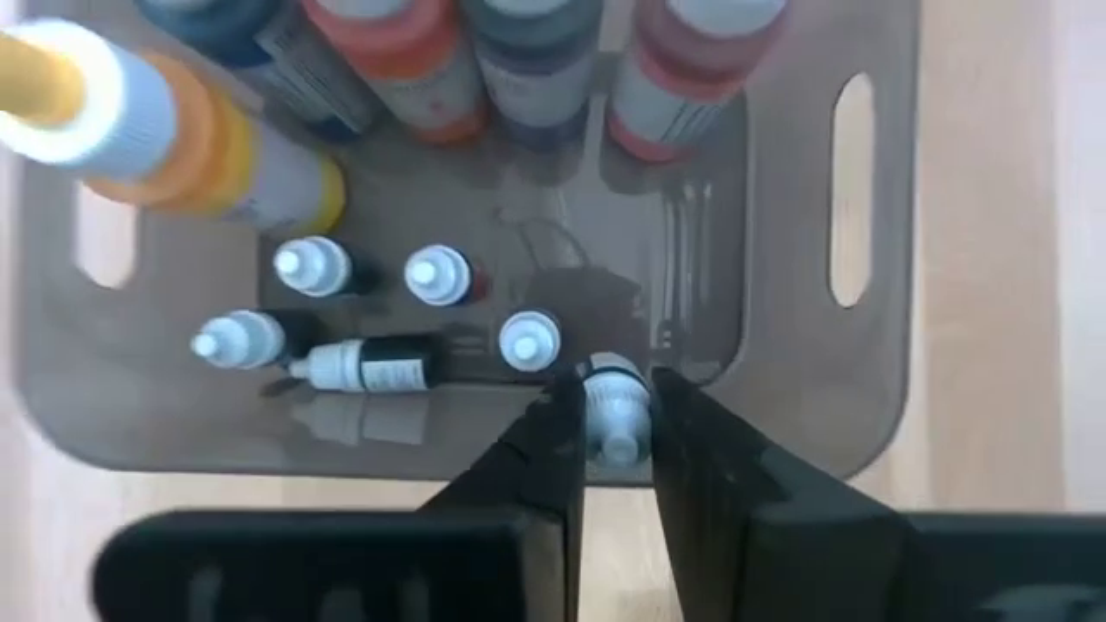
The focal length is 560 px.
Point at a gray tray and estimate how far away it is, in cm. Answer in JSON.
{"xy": [669, 256], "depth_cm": 20.5}
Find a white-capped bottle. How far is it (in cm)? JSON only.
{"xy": [527, 334], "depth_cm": 16.5}
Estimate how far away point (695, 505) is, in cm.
7.3
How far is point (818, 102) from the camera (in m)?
0.20
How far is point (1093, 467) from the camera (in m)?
0.21
